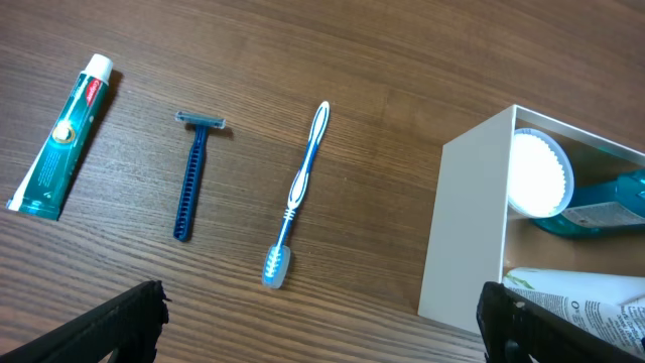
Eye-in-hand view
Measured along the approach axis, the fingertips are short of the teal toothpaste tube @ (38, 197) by 15.5 cm.
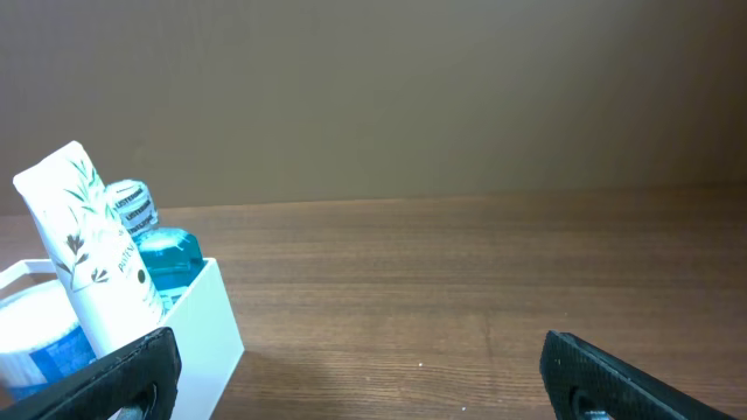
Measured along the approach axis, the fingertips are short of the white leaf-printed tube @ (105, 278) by 10.2 cm.
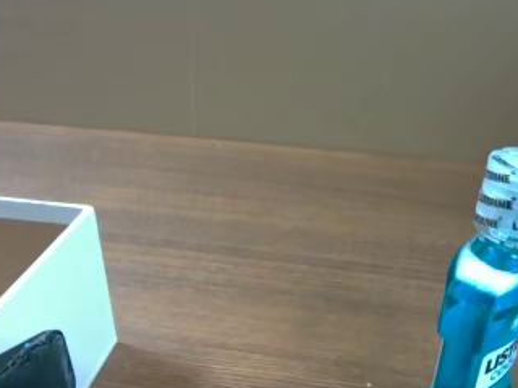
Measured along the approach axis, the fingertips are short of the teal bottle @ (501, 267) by 10.3 cm.
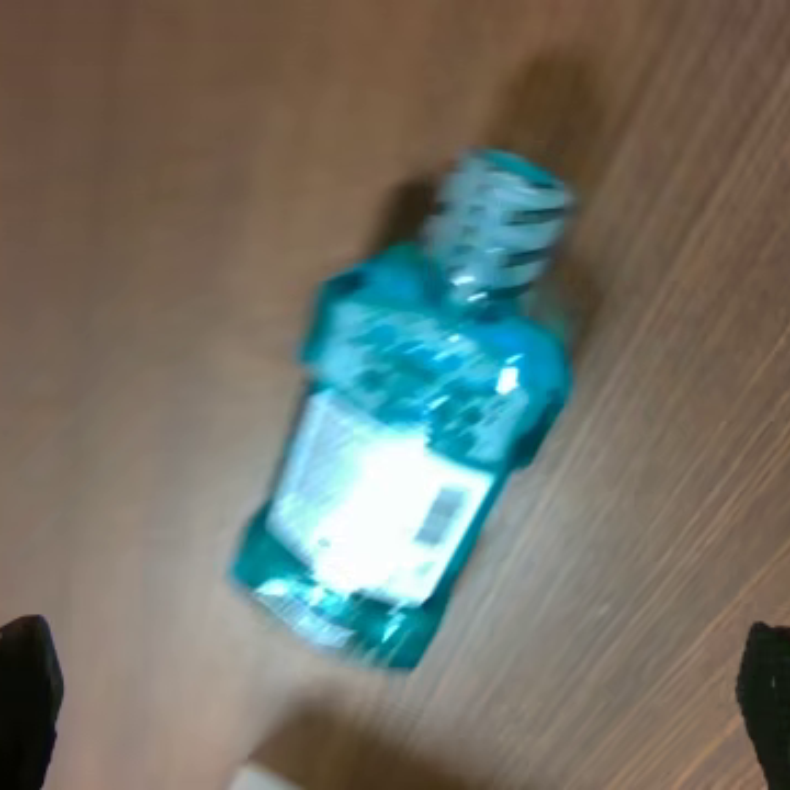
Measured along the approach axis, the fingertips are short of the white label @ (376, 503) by 10.5 cm.
